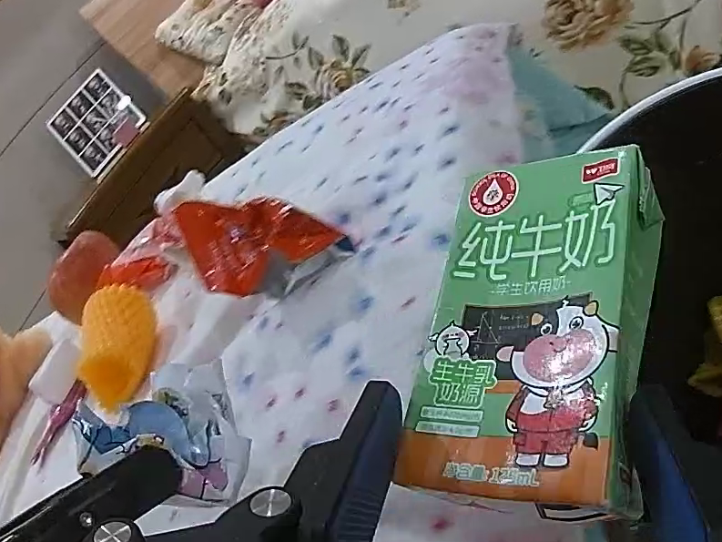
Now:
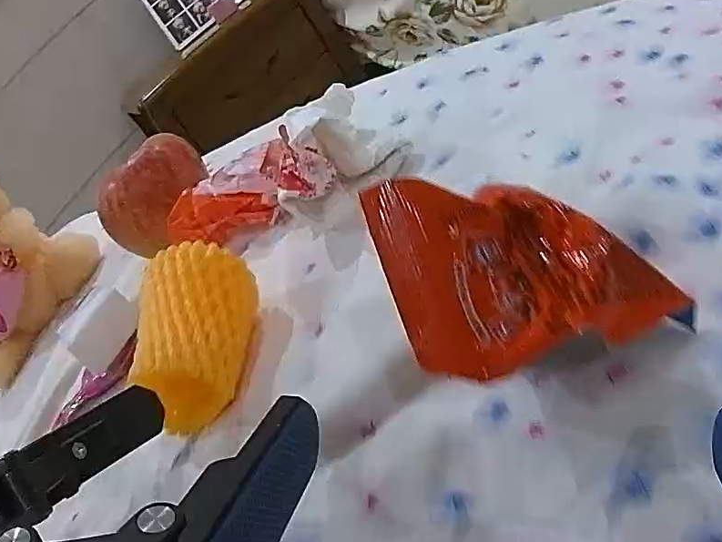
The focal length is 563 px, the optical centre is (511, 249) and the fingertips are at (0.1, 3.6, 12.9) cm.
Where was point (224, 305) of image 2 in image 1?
[133, 319]
